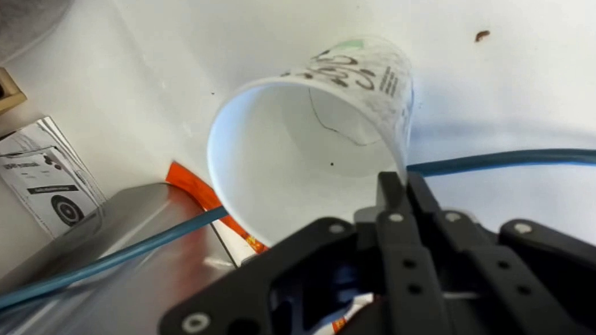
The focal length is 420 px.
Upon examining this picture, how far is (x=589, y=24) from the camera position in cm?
19.7

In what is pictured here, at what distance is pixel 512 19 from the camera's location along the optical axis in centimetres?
21.0

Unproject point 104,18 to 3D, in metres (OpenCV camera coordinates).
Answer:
(-0.145, -0.112, 0.323)

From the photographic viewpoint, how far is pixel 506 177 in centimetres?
25.3

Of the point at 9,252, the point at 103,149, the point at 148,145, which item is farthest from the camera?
the point at 9,252

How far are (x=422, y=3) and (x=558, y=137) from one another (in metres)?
0.107

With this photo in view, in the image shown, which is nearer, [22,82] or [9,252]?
[22,82]

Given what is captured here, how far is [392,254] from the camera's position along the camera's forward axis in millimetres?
100

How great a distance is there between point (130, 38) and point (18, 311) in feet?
0.653

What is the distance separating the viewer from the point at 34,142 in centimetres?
42.4

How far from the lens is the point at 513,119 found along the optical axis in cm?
23.4

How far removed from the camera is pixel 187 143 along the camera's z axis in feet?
1.156

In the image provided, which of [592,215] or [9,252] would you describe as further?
[9,252]

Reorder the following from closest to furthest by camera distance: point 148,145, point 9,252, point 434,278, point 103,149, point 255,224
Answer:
point 434,278 → point 255,224 → point 148,145 → point 103,149 → point 9,252

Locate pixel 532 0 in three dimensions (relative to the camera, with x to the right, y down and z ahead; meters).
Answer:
(0.118, -0.084, 0.203)

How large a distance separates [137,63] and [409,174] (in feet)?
0.827

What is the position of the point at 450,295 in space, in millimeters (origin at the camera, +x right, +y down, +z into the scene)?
(36, 30, 97)

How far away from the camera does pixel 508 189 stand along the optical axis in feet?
0.843

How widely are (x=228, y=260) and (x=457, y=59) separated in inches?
10.98

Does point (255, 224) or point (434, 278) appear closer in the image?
point (434, 278)

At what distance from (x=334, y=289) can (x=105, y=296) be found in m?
0.239

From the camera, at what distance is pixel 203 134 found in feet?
1.114

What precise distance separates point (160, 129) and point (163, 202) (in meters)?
0.063
